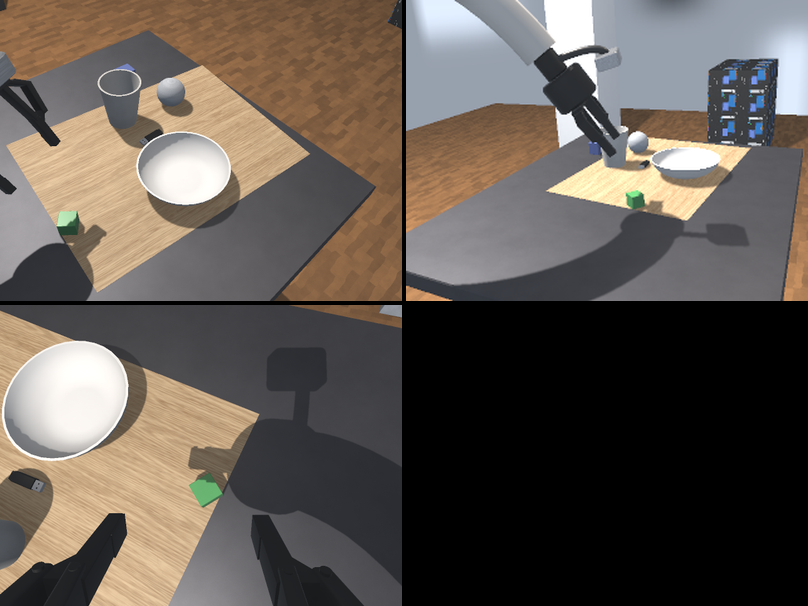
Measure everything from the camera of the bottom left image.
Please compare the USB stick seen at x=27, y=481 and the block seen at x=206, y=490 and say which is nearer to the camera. The block is closer to the camera.
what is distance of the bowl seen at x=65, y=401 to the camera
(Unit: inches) 12.4 inches, roughly.
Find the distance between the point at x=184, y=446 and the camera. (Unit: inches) Roughly 11.3 inches.
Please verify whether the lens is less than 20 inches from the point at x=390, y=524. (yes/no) Yes.
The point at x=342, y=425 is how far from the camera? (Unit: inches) 10.8 inches from the camera.
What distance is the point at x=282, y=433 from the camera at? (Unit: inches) About 10.9 inches.
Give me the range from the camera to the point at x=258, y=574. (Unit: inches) I'd say 9.5 inches.
